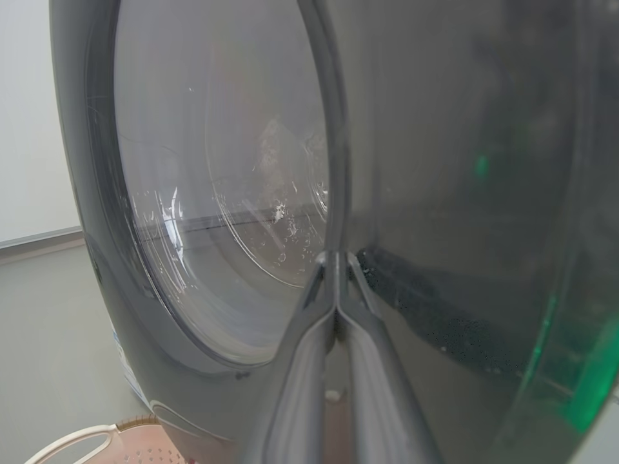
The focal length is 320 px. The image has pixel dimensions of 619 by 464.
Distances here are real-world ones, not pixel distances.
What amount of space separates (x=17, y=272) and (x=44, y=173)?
311 mm

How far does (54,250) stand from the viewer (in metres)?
1.056

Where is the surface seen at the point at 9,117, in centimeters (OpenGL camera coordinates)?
(-84.1, 32.2, -92.3)

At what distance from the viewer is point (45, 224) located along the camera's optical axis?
1.019m

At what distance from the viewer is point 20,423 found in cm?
49.9

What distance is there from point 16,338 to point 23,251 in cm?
42.3

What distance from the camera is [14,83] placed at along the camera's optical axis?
0.921m

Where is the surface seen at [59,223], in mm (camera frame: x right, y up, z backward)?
(-802, 25, -1046)

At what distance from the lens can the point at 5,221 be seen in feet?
3.097

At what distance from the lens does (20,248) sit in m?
0.994

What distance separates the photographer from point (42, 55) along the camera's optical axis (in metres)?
0.954

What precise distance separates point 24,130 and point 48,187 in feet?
0.551

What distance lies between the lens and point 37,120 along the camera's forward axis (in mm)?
970

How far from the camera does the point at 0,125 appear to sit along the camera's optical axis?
0.912 m

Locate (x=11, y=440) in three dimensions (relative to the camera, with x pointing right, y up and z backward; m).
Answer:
(-0.468, -0.325, -0.468)
